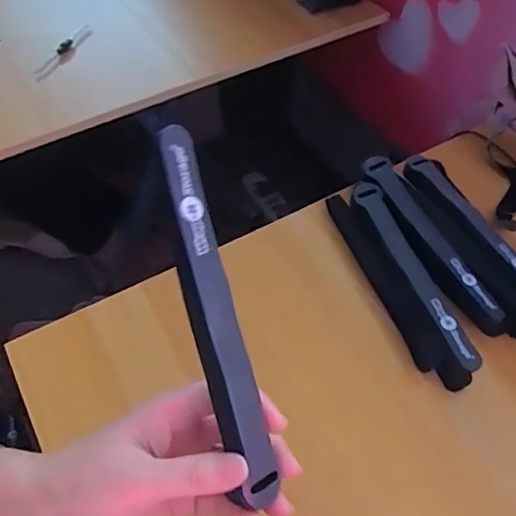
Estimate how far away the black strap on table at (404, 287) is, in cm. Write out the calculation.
Edge pixels: (338, 194), (458, 390)
Physical size ~ 20.8 cm
Size in the image = sqrt((458 - 338)**2 + (390 - 194)**2) = 230 px
Focal length ~ 530 px
Distance from the camera = focal length * physical size / size in the image = 530 * 20.8 / 230 = 47.9 cm
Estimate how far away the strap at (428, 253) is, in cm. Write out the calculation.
Edge pixels: (367, 161), (498, 335)
Physical size ~ 20.3 cm
Size in the image = sqrt((498 - 367)**2 + (335 - 161)**2) = 218 px
Distance from the camera = focal length * physical size / size in the image = 530 * 20.3 / 218 = 49.4 cm
